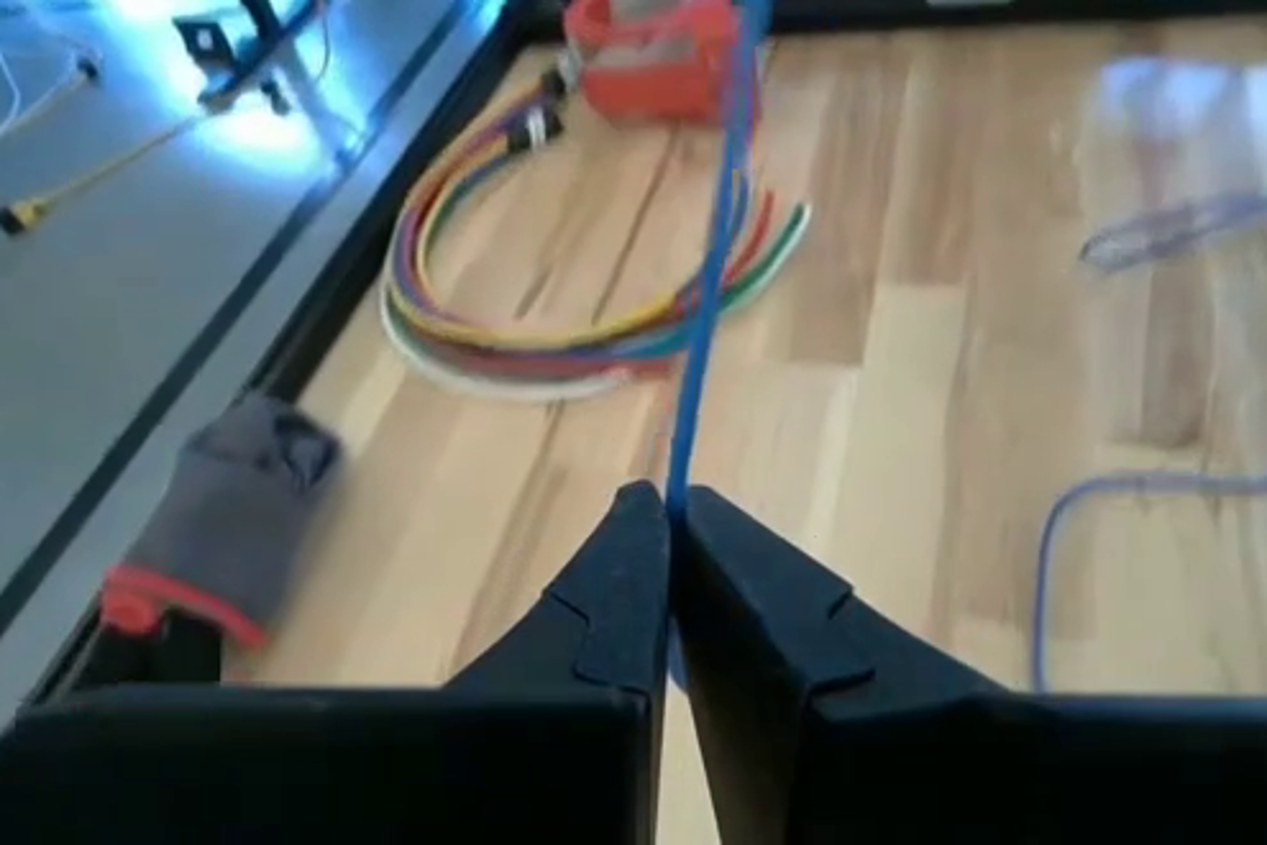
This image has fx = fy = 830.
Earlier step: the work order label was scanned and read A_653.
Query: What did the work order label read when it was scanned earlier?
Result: A_653
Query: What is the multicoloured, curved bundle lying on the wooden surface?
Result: It is a bundle of coloured cables or wires.
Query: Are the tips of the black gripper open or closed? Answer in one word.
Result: Closed
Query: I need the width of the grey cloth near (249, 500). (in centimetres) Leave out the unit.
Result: 6
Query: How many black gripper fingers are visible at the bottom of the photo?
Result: Two fingers
